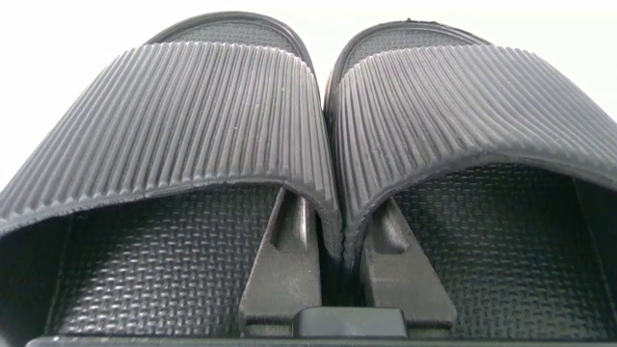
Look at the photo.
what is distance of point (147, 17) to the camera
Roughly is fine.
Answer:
about 0.33 metres
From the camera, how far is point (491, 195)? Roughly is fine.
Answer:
about 0.10 metres
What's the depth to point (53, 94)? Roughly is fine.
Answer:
about 0.27 metres
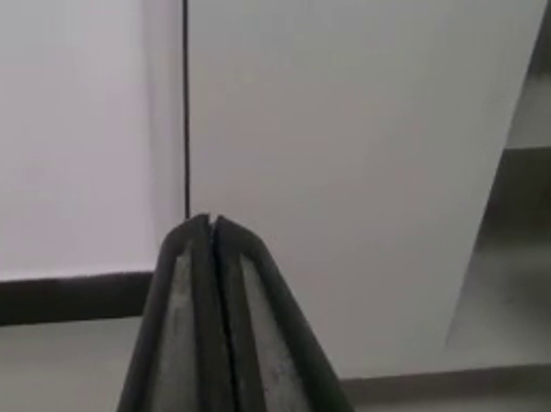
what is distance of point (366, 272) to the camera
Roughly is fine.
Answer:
about 0.53 metres
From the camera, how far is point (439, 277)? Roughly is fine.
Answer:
about 0.55 metres
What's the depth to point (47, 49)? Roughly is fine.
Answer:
about 0.60 metres
